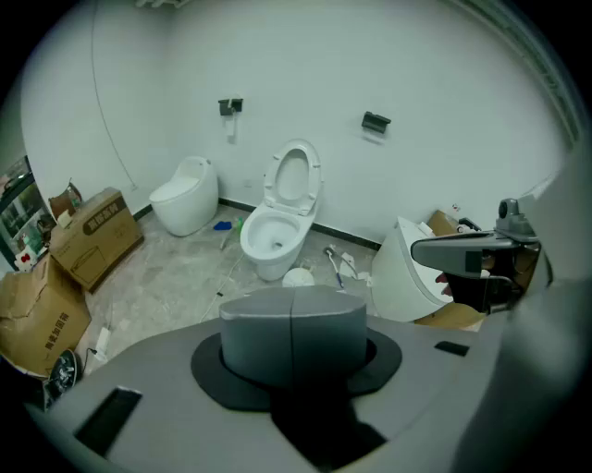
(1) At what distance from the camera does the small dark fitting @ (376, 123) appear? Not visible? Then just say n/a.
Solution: approximately 71cm
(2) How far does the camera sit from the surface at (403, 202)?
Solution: approximately 101cm
